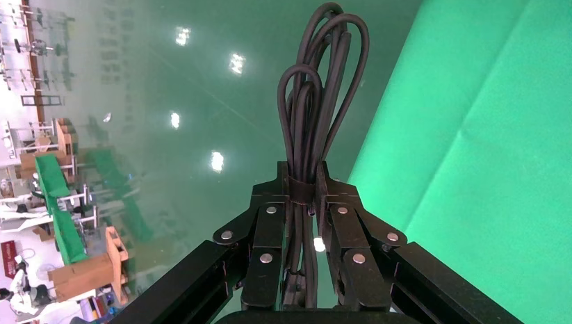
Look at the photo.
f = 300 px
Depth comparison of point (297, 213) and point (224, 256): the farther is point (297, 213).
Point (201, 263) has a depth from the camera of 0.094 m.
Point (234, 255) lies at roughly 0.105 m from the camera.
Of point (304, 155) and point (271, 236), the one nearer the lens is point (271, 236).
From the viewpoint of this photo, point (365, 276) is 0.087 m away.
As the crow flies, point (304, 155) to point (201, 263) is 0.078 m.
